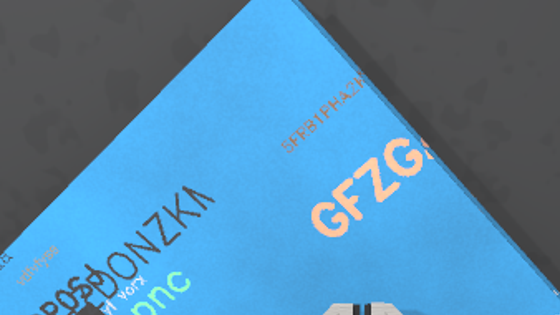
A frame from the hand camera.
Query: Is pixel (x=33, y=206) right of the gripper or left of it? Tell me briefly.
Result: Looks like left.
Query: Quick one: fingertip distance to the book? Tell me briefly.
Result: Something like 0.026 m.
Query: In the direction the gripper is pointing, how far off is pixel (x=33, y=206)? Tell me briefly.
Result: About 0.017 m.
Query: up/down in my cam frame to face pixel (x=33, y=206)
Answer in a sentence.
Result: Camera frame says up.
